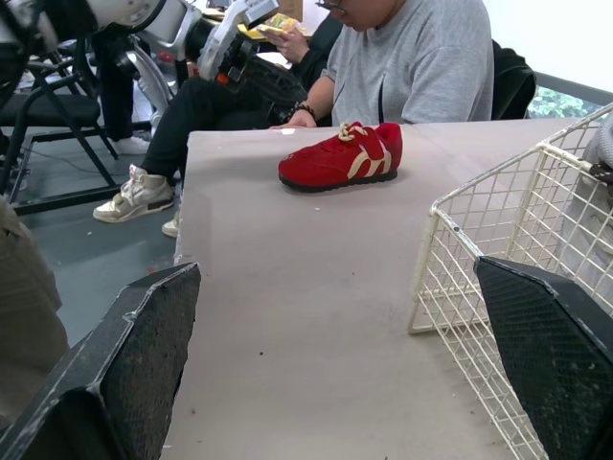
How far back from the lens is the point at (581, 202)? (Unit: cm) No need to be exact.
20 centimeters
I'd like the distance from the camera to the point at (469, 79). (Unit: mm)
714 millimeters
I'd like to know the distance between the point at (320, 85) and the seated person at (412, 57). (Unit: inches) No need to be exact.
15 inches
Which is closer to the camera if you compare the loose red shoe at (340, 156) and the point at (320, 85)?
the loose red shoe at (340, 156)
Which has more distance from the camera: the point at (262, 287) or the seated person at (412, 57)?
the seated person at (412, 57)
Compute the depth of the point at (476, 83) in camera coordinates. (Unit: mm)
717 millimeters
